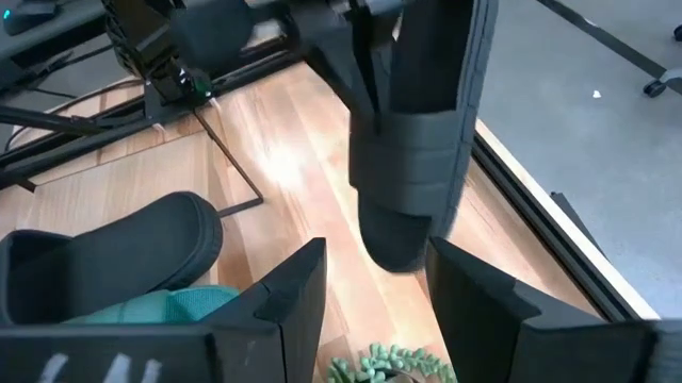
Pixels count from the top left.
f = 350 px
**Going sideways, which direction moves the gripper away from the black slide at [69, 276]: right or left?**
Right

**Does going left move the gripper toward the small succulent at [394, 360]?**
No

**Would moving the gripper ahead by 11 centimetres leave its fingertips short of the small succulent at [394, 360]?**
Yes

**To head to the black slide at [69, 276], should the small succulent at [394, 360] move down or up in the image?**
Up

